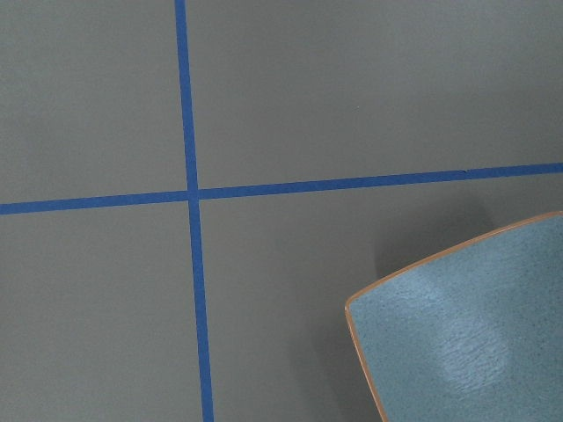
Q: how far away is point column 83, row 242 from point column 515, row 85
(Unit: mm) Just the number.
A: 455
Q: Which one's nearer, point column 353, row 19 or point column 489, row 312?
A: point column 489, row 312
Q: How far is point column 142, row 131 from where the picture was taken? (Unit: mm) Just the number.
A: 395
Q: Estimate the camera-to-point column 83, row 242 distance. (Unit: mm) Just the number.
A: 387
